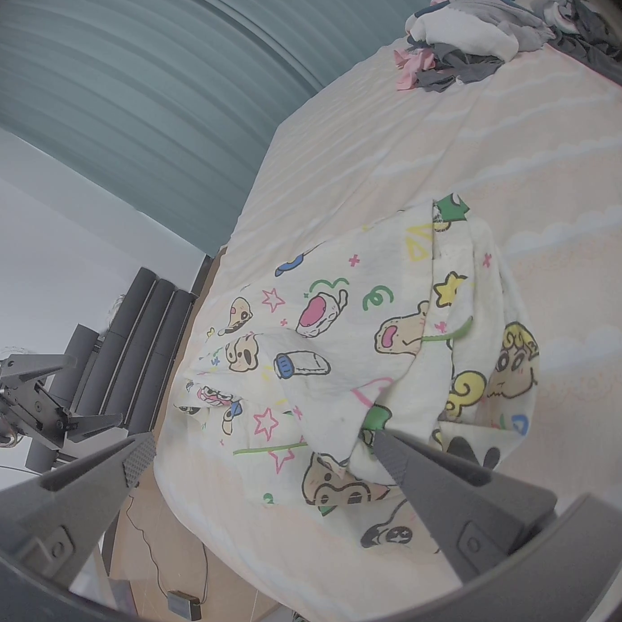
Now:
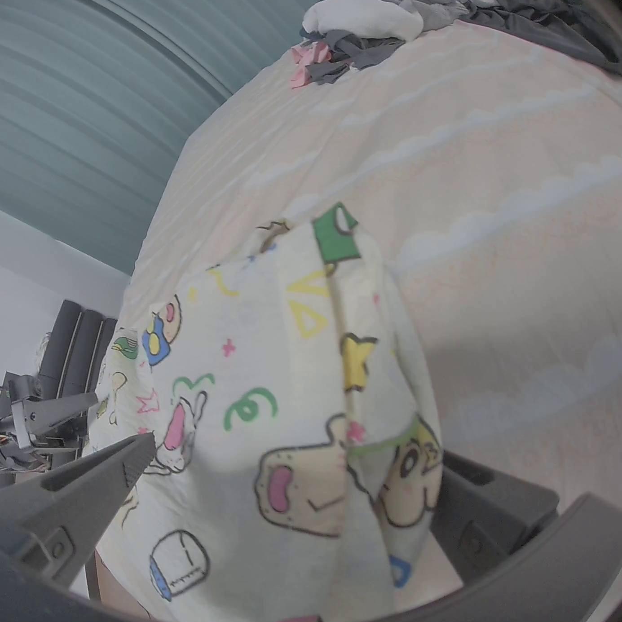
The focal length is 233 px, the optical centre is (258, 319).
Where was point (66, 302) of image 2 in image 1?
[143, 269]
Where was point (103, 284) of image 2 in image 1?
[179, 257]
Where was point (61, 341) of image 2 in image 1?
[134, 304]
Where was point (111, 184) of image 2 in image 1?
[197, 163]
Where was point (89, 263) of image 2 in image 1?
[168, 236]
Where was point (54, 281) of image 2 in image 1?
[134, 249]
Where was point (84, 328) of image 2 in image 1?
[156, 296]
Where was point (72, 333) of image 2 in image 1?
[144, 298]
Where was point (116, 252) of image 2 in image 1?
[196, 228]
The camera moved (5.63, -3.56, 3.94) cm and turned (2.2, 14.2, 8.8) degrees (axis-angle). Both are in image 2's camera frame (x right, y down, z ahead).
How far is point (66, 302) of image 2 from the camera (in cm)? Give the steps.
In image 1: (143, 269)
Lens distortion: too large to triangulate
Estimated depth: about 145.2 cm
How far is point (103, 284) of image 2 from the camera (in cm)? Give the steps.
In image 1: (179, 257)
Lens distortion: too large to triangulate
Estimated depth: about 174.0 cm
